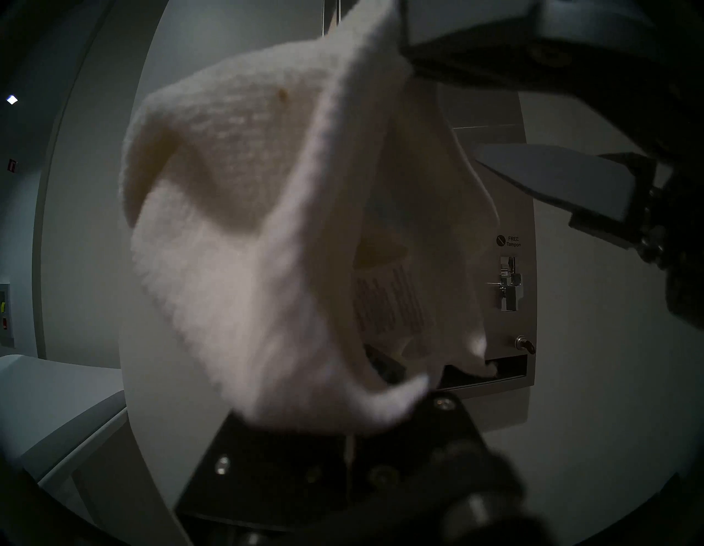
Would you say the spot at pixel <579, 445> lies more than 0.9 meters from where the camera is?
No
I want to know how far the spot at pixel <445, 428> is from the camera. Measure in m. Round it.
0.07 meters
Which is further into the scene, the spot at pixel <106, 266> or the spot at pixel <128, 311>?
The spot at pixel <106, 266>
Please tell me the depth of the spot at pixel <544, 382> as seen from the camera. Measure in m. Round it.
0.43 meters
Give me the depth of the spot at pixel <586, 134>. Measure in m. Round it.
0.48 meters
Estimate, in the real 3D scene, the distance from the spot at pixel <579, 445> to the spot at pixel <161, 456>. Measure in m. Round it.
0.76 meters
